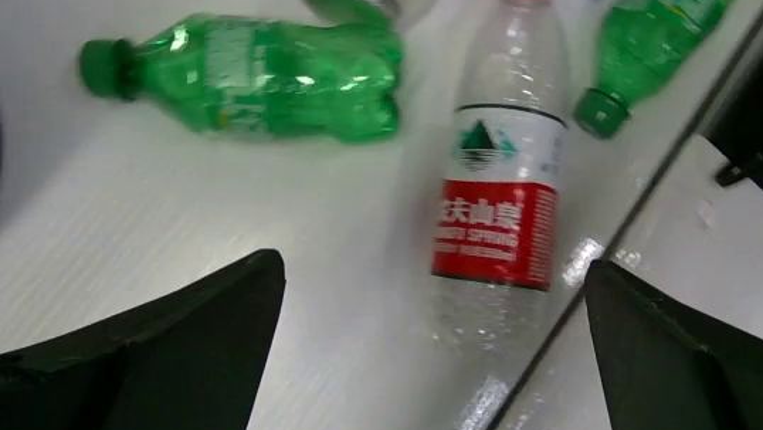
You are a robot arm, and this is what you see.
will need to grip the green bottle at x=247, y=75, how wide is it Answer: 5.6 centimetres
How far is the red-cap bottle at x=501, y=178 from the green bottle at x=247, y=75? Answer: 12.9 centimetres
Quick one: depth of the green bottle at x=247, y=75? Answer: 25.7 centimetres
